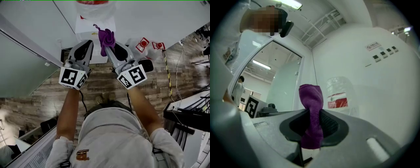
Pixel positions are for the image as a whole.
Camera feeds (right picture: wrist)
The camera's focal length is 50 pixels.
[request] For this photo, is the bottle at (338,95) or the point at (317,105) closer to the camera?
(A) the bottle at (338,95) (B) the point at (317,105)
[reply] (B)
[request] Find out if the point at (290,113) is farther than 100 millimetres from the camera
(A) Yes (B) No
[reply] (B)
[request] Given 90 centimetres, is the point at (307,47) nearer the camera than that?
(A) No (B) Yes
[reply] (A)
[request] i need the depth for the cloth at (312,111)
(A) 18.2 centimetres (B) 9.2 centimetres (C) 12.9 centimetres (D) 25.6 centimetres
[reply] (B)
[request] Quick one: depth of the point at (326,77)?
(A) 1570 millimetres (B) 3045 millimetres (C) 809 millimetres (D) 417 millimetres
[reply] (C)
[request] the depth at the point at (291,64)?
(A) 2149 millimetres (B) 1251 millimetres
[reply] (B)
